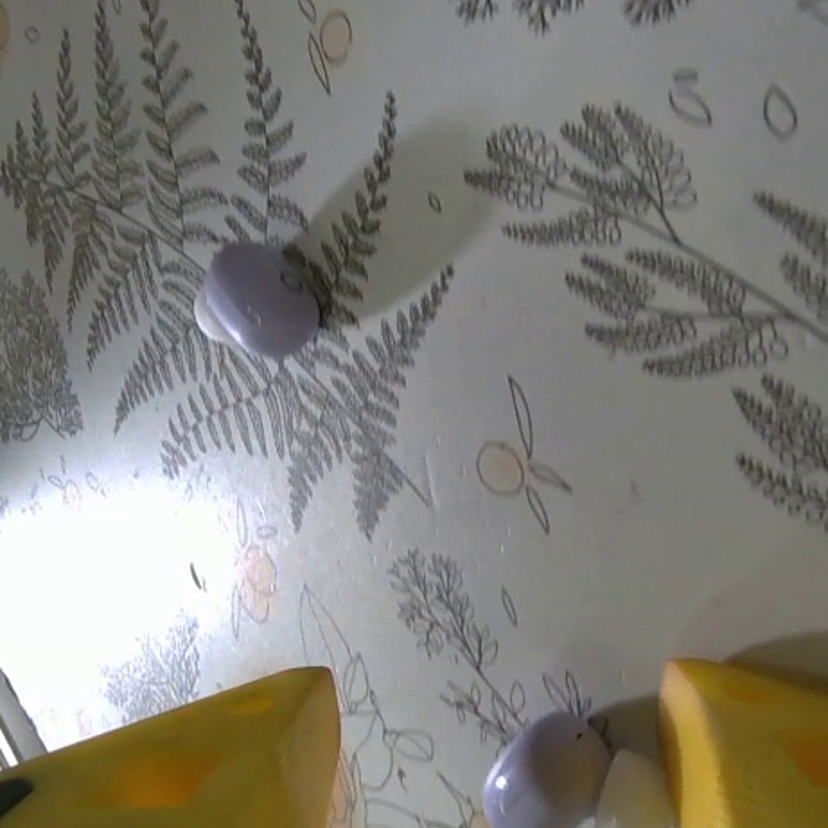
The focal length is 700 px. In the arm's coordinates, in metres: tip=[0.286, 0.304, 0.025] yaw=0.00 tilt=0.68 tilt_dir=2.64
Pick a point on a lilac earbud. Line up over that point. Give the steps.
Lilac earbud: pixel (541, 782)
Where the gripper would land: (553, 658)
Gap right in the image: about 0.005 m
Gap up in the image: about -0.013 m
Image right, in the arm's axes = (cos(yaw), sin(yaw)) = (cos(0.00), sin(0.00)) = (1.000, 0.000)
Image up, in the arm's axes = (-sin(yaw), cos(yaw)) = (0.000, 1.000)
Move = gap right * image right + gap up * image up = 0.005 * (1.000, 0.000) + (-0.013) * (0.000, 1.000) = (0.005, -0.013) m
New position = tip + move = (0.286, 0.304) + (0.005, -0.013) = (0.291, 0.291) m
Distance to move = sqrt(0.005^2 + (-0.013)^2) = 0.014 m
Lined up already (within 0.02 m)? 0.014 < 0.02, so yes
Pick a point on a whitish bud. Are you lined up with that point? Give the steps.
Whitish bud: pixel (631, 803)
Where the gripper would land: (553, 658)
Gap right in the image: about 0.015 m
Gap up in the image: about -0.015 m
Image right, in the arm's axes = (cos(yaw), sin(yaw)) = (cos(0.00), sin(0.00)) = (1.000, 0.000)
Image up, in the arm's axes = (-sin(yaw), cos(yaw)) = (0.000, 1.000)
Move = gap right * image right + gap up * image up = 0.015 * (1.000, 0.000) + (-0.015) * (0.000, 1.000) = (0.015, -0.015) m
New position = tip + move = (0.286, 0.304) + (0.015, -0.015) = (0.301, 0.289) m
Distance to move = sqrt(0.015^2 + (-0.015)^2) = 0.021 m
Lined up (within 0.02 m)? 0.021 >= 0.02, so no
